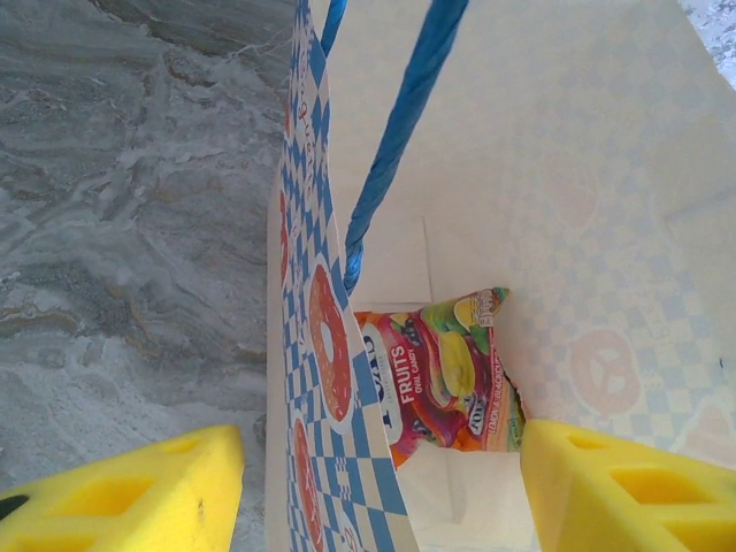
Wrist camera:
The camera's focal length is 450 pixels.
### you're the gripper. is the paper bag at (566, 177) less than 20 inches from your fingertips?
1. Yes 2. No
1

### you're the gripper. is the snack packet at (449, 396) less than 4.2 inches from your fingertips?
1. Yes 2. No
2

